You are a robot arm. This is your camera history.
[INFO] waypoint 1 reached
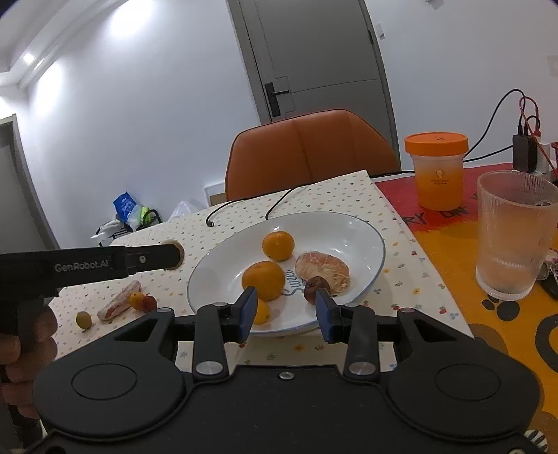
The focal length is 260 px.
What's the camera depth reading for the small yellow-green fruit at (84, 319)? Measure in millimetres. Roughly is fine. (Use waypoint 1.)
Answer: Roughly 277 millimetres from the viewpoint.
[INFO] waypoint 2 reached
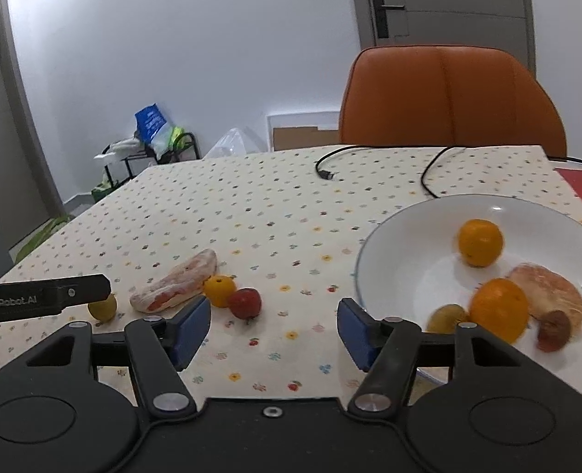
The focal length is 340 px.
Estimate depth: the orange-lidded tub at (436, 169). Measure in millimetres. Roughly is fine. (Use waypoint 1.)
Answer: Maybe 319 millimetres.
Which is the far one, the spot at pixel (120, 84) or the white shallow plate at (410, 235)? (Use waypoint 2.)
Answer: Looks like the spot at pixel (120, 84).
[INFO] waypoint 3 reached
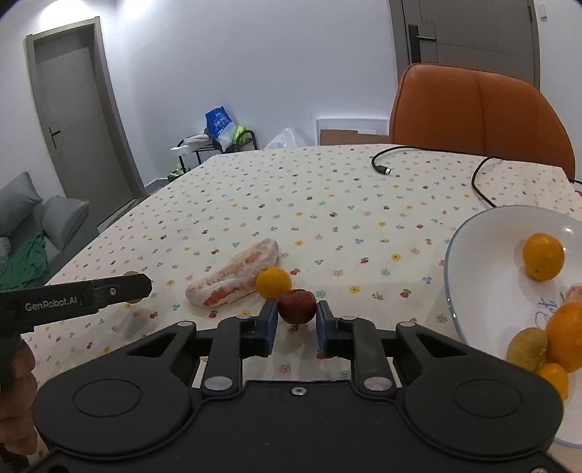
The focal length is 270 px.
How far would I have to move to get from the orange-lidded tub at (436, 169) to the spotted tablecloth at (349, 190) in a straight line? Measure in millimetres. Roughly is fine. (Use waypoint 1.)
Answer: Close to 202 millimetres.
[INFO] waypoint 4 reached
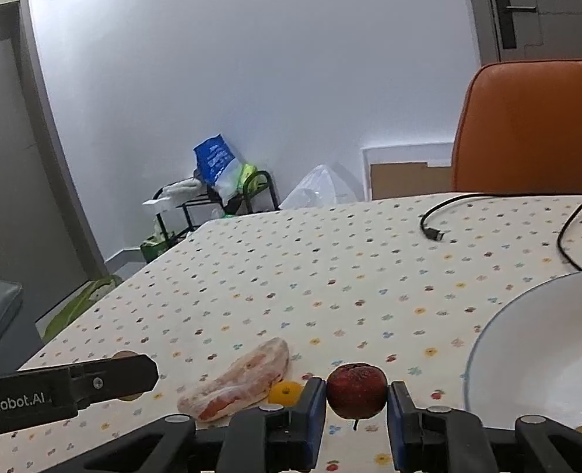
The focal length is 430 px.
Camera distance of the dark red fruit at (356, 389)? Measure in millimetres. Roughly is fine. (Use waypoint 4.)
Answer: Estimated at 126 millimetres.
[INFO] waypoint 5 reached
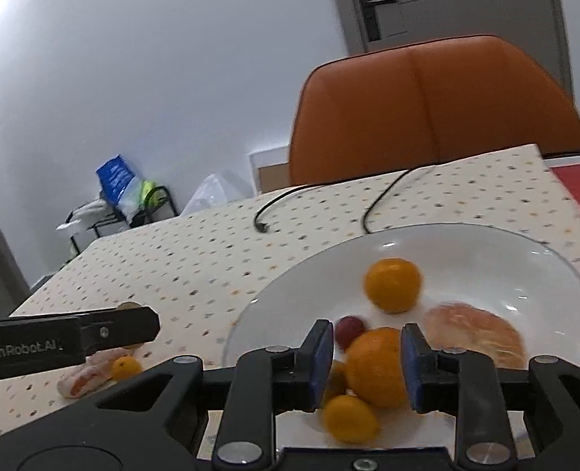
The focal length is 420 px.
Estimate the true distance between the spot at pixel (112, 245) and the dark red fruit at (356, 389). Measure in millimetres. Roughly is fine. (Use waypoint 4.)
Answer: It's about 2989 millimetres.
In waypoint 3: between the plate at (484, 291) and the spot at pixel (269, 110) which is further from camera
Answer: The more distant is the spot at pixel (269, 110).
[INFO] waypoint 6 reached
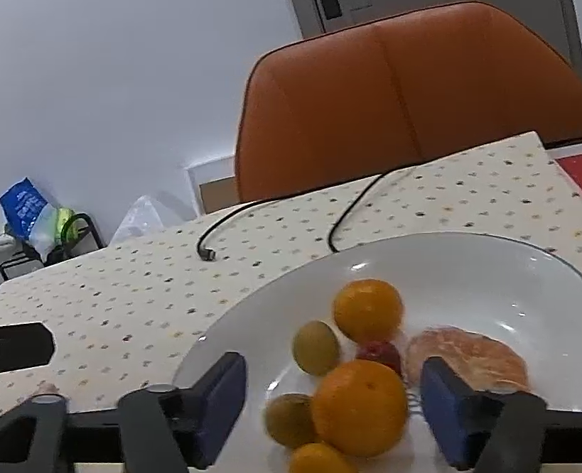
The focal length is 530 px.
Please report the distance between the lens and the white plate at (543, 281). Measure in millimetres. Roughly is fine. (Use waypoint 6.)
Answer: It's roughly 246 millimetres from the lens.
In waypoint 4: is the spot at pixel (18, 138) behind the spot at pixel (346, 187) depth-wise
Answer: yes
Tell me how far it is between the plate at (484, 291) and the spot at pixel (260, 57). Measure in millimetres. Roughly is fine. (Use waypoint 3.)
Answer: Looks like 1838 millimetres.
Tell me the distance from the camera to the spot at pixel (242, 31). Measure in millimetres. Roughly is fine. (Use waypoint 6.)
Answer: 1655 millimetres or so.
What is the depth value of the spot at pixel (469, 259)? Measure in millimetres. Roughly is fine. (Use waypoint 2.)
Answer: It's about 241 millimetres away.
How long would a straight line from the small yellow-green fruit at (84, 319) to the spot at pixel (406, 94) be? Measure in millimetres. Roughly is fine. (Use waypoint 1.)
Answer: Best guess: 1639 millimetres.
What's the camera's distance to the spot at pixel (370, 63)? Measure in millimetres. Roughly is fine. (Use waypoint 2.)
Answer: Somewhere near 562 millimetres.
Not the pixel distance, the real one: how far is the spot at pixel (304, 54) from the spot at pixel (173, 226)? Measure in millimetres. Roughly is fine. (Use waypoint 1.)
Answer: Approximately 1450 millimetres.
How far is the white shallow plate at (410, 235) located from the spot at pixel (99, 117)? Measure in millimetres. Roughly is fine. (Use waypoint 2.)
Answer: Estimated: 2417 millimetres.
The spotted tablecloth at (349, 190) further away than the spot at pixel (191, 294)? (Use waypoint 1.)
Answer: yes
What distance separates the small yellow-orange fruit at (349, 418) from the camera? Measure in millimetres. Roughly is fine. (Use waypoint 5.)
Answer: 189 millimetres or so.
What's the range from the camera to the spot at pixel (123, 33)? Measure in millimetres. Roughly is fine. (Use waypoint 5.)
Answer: Around 1756 millimetres.
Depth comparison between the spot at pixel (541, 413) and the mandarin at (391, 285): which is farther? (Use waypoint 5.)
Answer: The mandarin at (391, 285) is more distant.
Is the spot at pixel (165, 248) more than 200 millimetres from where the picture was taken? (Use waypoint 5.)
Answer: yes
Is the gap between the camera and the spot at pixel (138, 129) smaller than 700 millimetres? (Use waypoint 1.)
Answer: no
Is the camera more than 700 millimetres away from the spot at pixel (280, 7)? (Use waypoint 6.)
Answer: yes
